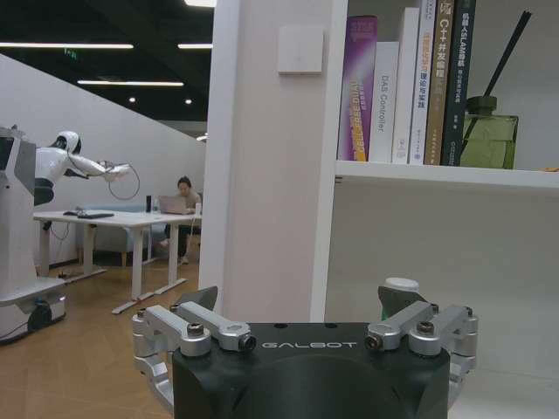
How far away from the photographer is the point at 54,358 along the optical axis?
6.350ft

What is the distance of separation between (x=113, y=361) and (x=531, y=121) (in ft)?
7.102

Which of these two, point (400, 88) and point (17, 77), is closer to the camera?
point (400, 88)

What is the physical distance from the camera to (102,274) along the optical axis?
3616mm

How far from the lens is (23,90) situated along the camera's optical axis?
10.788ft

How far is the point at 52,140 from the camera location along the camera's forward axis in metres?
3.586

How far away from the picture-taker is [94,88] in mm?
6034

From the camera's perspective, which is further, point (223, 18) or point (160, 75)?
point (160, 75)

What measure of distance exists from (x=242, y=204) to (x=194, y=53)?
5.942 meters

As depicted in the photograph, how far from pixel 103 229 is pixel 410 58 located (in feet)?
13.678

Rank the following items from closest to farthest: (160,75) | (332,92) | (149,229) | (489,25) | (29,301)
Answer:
(332,92) → (489,25) → (29,301) → (149,229) → (160,75)

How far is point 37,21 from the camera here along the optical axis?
17.891 feet

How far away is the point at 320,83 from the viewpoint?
0.656 metres

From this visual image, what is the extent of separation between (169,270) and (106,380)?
70.22 inches

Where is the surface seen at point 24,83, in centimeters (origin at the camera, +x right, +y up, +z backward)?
(-243.6, 125.2, -329.7)

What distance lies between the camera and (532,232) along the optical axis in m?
0.601

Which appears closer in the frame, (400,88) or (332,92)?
(332,92)

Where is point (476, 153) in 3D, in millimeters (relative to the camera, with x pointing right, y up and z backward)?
(288, 88, -496)

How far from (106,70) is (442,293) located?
6.775m

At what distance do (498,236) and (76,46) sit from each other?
670.3 cm

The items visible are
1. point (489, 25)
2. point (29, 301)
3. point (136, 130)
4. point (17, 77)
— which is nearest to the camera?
point (489, 25)

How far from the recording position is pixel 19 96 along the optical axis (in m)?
3.260

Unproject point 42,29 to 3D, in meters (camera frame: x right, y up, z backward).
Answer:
(-3.766, 2.954, -5.500)
